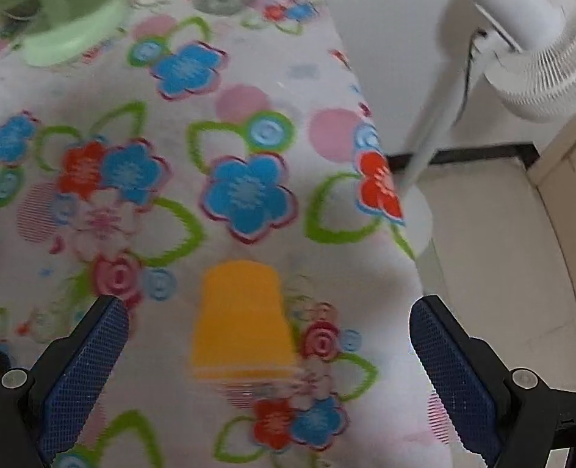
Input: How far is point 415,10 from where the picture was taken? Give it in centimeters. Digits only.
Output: 59.6
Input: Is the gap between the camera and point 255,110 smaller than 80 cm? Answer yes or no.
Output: Yes
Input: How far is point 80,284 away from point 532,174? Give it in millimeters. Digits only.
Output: 1411
